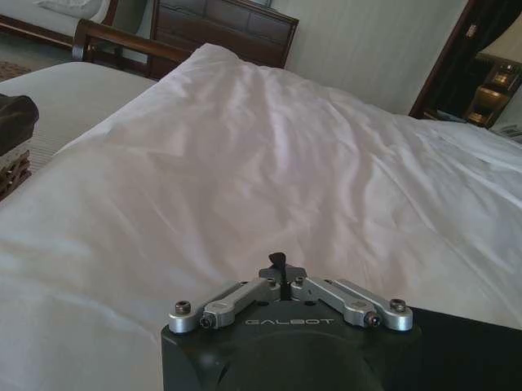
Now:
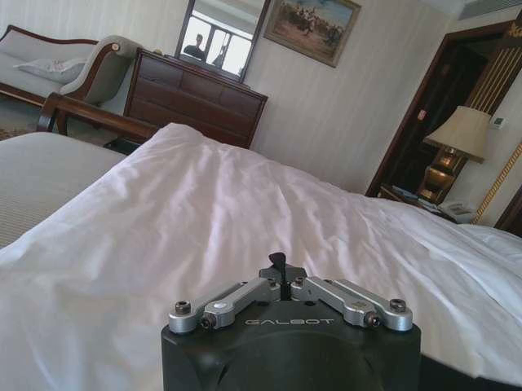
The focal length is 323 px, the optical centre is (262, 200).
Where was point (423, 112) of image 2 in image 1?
[474, 27]
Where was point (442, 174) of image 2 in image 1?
[495, 94]
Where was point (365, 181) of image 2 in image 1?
[403, 111]
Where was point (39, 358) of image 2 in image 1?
[154, 210]
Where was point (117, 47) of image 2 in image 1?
out of view
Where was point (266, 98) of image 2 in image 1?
[296, 21]
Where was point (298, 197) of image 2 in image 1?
[348, 112]
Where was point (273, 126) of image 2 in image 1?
[304, 55]
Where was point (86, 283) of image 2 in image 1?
[173, 159]
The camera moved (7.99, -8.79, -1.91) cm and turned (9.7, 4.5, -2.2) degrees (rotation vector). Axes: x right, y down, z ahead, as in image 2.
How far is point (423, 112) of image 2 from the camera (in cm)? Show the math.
Match in image 1: (474, 27)
Lens distortion: small
With the camera's turn undone = (474, 27) rotated by (-9.7, -4.5, 2.2) degrees = (432, 105)
Disparity in x = 432 − 423 = 9 px, too small to triangulate
Depth by eye ≈ 336.7 cm
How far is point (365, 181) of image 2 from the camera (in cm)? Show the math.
Match in image 1: (403, 111)
Lens distortion: small
With the camera's turn undone = (403, 111) rotated by (-9.7, -4.5, 2.2) degrees = (372, 174)
Disparity in x = 372 − 365 = 7 px, too small to triangulate
Depth by eye ≈ 375.8 cm
